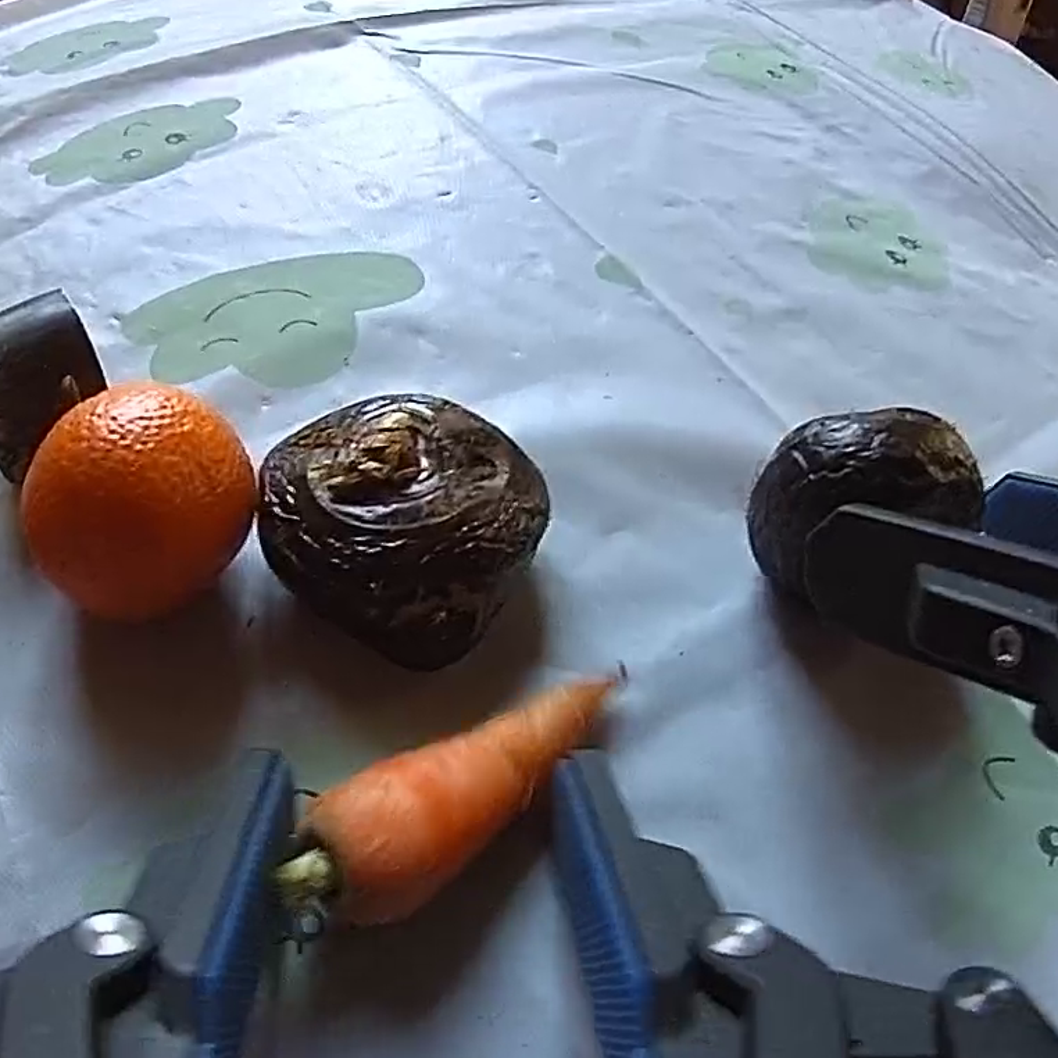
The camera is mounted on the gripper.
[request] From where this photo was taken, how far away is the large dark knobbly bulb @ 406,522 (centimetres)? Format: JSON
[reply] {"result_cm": 12.8}
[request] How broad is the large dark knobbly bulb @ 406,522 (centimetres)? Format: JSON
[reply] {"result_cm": 4.5}
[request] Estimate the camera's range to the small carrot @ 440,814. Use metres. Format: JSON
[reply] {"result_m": 0.108}
